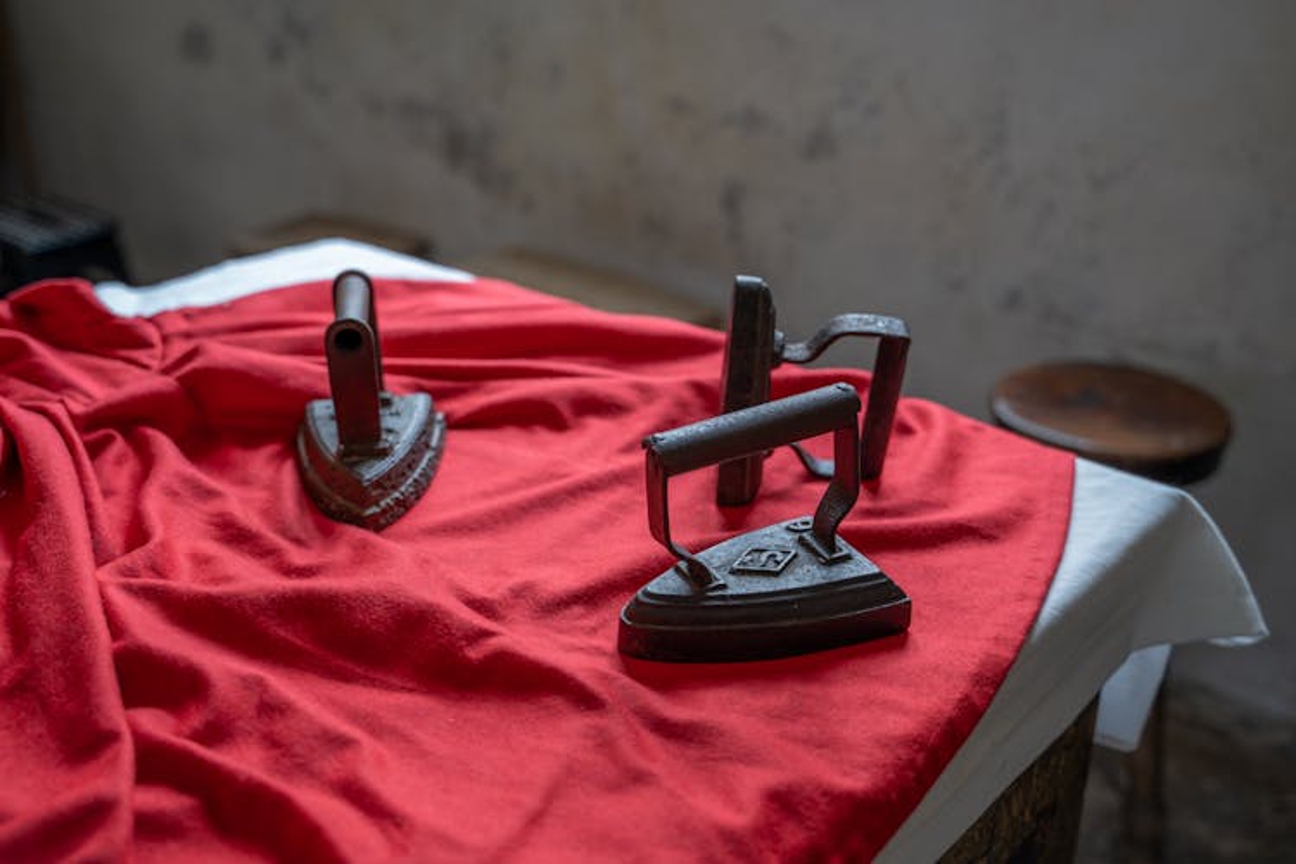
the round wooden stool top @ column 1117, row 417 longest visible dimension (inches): 12
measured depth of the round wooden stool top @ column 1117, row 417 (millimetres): 2449
